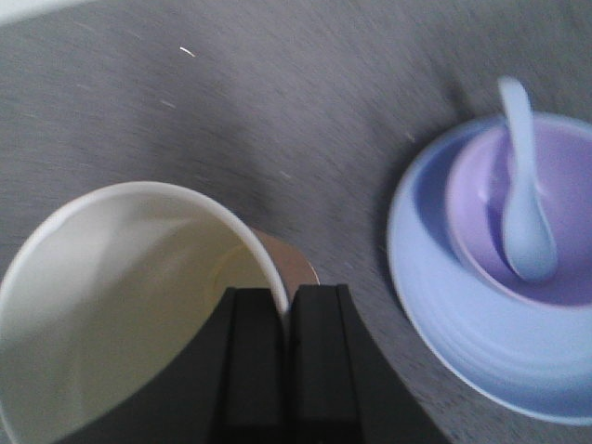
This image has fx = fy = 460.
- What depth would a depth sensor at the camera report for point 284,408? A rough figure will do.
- 8 centimeters
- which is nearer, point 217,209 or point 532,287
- Point 217,209
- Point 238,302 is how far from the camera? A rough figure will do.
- 11 centimeters
